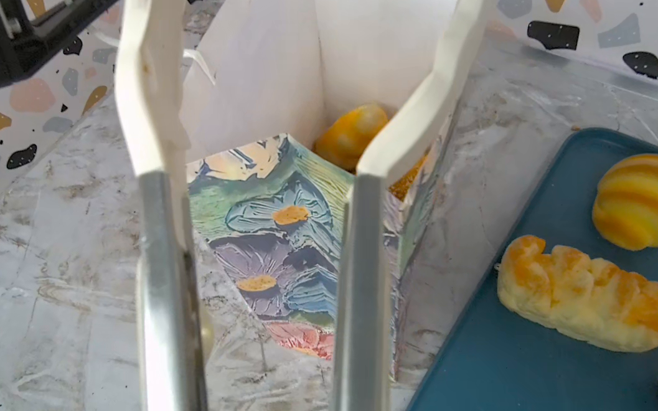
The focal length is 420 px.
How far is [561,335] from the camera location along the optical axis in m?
0.38

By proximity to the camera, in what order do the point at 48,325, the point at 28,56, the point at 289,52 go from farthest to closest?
the point at 48,325, the point at 289,52, the point at 28,56

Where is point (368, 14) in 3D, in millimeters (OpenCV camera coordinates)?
(26, -128, 302)

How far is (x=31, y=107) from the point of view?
21.95 inches

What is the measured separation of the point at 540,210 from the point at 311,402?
0.900ft

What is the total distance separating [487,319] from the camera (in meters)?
0.39

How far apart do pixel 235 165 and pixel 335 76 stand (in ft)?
0.69

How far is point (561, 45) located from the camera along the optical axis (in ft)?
1.84

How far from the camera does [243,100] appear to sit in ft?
0.80

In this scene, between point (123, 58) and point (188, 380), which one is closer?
point (188, 380)

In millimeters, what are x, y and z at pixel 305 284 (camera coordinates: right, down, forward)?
(-17, 48, 277)

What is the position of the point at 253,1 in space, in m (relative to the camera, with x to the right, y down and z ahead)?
(-0.046, -0.113, 0.240)

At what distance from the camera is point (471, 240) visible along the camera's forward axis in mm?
433

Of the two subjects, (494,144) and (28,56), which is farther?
(494,144)

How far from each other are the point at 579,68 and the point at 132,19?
1.861 feet

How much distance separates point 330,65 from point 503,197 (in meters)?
0.23

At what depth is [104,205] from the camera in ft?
1.59

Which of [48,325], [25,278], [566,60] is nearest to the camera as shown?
[48,325]

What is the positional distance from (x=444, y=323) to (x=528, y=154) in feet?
0.66

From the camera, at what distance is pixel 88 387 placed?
384 millimetres

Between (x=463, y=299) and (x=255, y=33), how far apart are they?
28.8 centimetres

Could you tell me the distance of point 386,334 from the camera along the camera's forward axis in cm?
7.6

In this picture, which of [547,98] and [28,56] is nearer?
[28,56]
